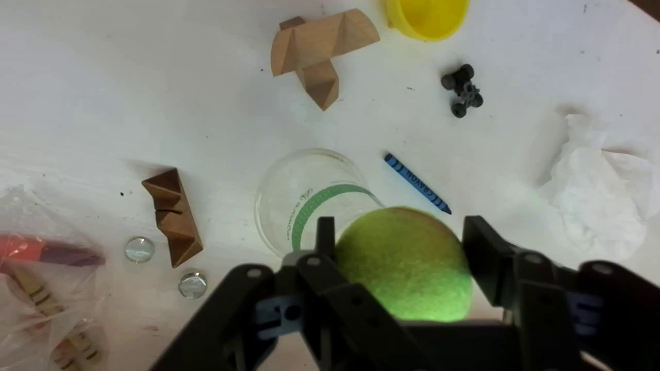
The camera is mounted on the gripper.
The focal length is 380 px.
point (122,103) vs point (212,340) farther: point (122,103)
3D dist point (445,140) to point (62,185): 28.6 centimeters
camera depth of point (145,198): 26.1 centimeters
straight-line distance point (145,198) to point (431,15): 24.7 centimeters
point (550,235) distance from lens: 39.0 centimeters
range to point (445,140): 32.7 centimeters
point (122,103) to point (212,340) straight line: 21.0 centimeters
